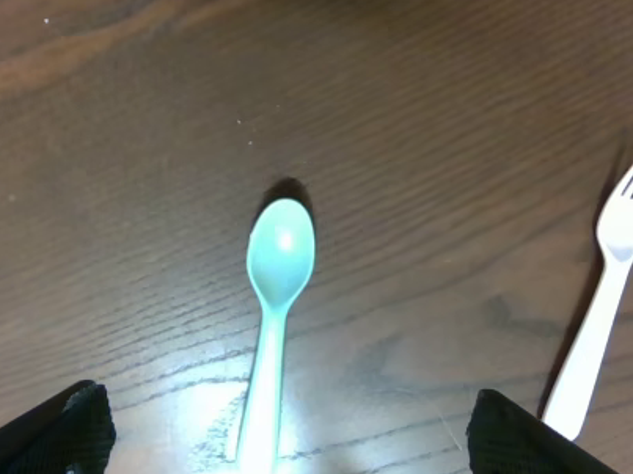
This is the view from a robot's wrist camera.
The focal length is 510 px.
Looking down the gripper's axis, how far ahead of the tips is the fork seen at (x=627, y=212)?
about 16.3 cm

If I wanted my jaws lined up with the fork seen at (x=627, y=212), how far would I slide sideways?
16.9 cm right

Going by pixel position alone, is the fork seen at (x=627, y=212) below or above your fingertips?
above

